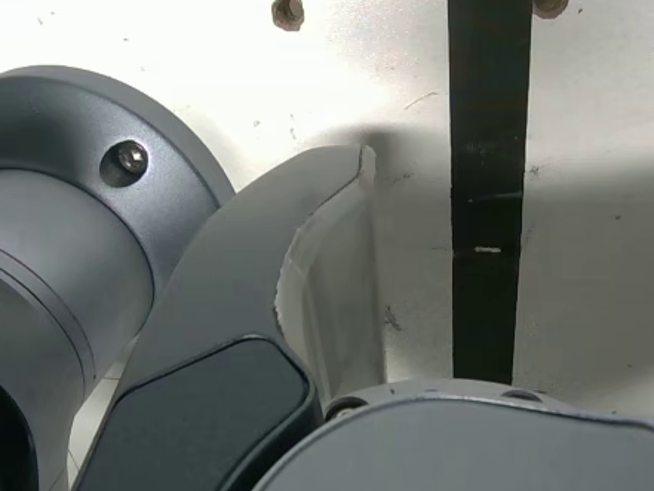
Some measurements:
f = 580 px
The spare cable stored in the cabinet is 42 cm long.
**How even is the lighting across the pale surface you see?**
It's uneven, with a bright glare at the upper left and duller, shadowed areas lower down.

**How far from the camera would you say the strip near (488, 159) is in inches? Round it.**
~6 inches

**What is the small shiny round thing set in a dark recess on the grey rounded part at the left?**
It looks like the metal head of a screw or bolt.

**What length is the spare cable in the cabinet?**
42 cm

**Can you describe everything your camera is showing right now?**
I see smooth grey mechanical parts on the left and along the bottom, including a curved piece with a ragged, translucent edge. Behind them is a pale, scuffed surface with a black band running down it on the right. Two brownish holes or spots sit near the top edge.

